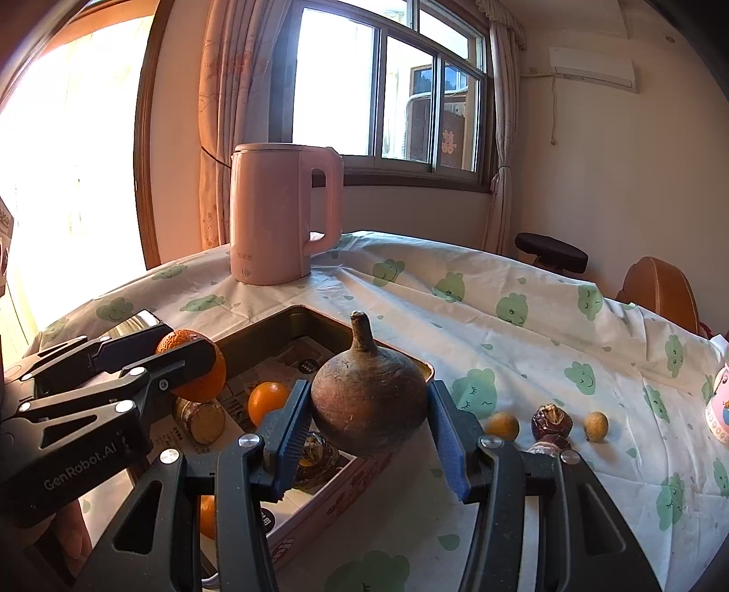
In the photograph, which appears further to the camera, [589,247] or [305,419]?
[589,247]

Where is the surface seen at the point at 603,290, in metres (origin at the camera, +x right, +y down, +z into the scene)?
(1.957, -0.192, 1.711)

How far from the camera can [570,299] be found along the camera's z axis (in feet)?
1.019

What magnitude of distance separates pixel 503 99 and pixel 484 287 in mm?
2178

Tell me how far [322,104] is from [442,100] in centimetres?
88.9

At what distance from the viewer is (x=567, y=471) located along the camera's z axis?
2.15 inches

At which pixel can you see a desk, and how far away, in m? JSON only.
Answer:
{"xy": [524, 328], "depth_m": 0.325}

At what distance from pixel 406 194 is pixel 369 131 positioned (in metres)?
0.424

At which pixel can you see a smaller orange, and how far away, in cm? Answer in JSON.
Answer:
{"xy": [268, 401], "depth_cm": 17.2}

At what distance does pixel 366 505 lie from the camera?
0.141 meters

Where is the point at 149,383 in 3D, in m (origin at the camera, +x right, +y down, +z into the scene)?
(-0.087, 0.028, 0.084)

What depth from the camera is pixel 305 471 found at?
5.53 inches

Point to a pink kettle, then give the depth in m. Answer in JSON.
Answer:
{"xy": [283, 214], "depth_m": 0.374}

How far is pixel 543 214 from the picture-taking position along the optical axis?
6.396 feet

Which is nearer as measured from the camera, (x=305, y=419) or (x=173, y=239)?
(x=305, y=419)

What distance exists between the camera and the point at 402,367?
106mm

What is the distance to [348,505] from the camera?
137mm

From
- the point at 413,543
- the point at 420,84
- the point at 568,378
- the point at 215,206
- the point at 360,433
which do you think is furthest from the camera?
the point at 420,84

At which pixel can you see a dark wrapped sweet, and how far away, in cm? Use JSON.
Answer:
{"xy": [551, 419], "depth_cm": 17.3}

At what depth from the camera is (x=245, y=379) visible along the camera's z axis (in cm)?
22.9

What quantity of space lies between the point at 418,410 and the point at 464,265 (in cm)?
32.5
